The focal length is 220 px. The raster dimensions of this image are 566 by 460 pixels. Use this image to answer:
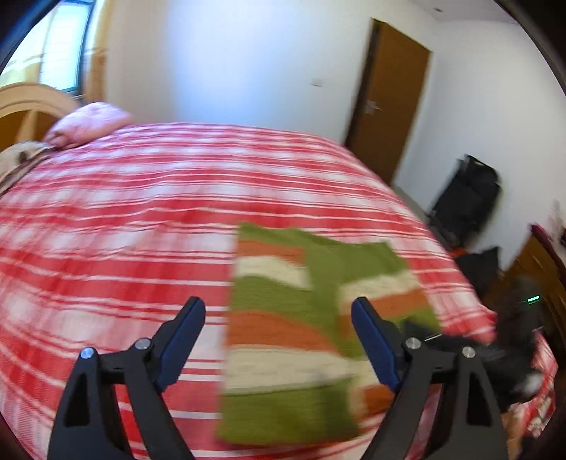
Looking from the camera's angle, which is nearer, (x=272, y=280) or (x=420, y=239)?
(x=272, y=280)

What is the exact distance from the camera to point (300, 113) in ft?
5.968

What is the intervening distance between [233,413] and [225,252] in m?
0.212

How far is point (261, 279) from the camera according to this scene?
0.270m

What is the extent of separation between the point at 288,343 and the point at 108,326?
20.5 cm

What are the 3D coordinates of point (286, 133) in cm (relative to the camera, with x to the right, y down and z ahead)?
(5.1, -58.9, 107.2)

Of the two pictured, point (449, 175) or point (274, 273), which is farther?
point (449, 175)

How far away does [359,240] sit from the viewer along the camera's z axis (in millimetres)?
383

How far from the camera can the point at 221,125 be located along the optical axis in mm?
1058

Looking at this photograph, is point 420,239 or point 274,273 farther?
point 420,239

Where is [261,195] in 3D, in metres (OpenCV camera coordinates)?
(-0.032, -0.096, 0.445)

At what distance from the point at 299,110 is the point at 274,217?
6.144ft

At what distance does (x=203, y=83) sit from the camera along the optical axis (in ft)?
4.931

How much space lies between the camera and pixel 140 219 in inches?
12.76

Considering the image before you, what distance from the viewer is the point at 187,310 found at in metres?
0.100

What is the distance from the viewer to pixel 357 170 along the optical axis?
0.730m

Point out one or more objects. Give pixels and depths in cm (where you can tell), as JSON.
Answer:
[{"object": "black suitcase", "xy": [466, 191]}, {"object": "wooden cabinet", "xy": [530, 262]}, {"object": "pink pillow", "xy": [85, 124]}, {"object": "small knit sweater", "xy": [300, 318], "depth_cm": 23.4}, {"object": "red plaid bed", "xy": [124, 219], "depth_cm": 32.2}, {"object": "brown door", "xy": [388, 99], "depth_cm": 165.1}]

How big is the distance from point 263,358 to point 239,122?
2066 mm
